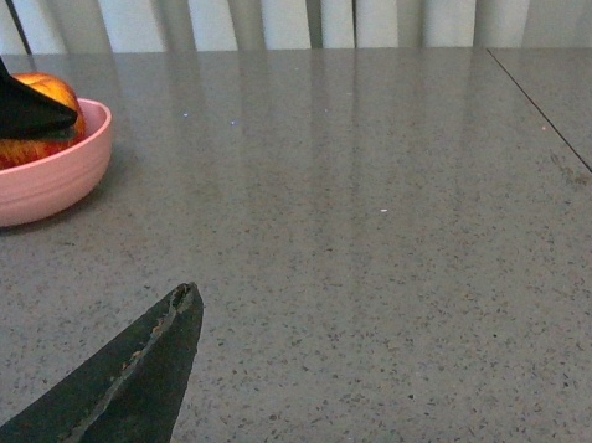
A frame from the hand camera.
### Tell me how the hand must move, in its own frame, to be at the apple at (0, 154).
left: 9.4 inches / down: 3.1 inches / forward: 8.5 inches

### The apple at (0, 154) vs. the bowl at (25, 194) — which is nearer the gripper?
bowl

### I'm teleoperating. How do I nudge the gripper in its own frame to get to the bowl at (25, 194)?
left: 7.9 inches / down: 3.3 inches / forward: 6.9 inches

